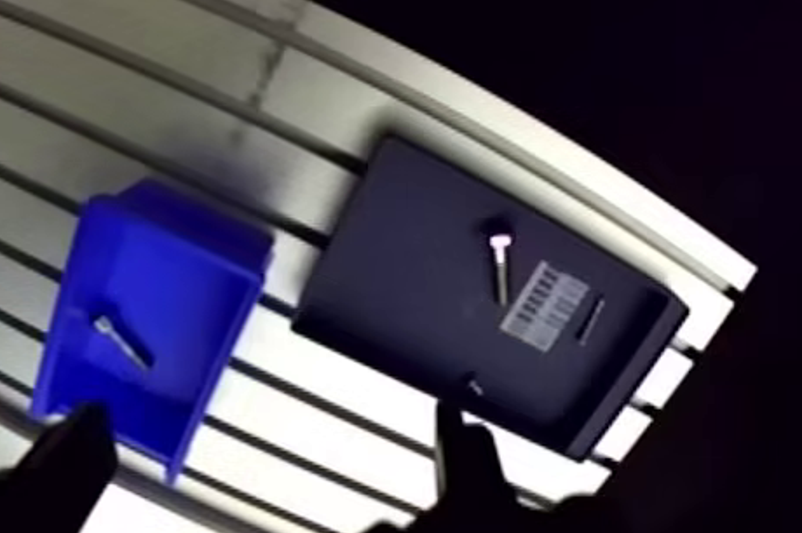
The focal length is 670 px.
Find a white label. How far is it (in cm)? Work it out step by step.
Pixel: (551, 305)
Endpoints: (523, 340), (566, 273)
Apparent size = √((566 − 523)² + (340 − 273)²) = 80 px
Real size ≈ 5.0 cm
Distance = focal length × real size / apparent size = 670 × 5.0 / 80 = 41.9 cm
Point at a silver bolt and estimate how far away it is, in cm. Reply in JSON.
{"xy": [499, 265], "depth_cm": 38.1}
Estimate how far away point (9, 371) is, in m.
0.433
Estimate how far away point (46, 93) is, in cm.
35.2
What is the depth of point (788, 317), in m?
1.417
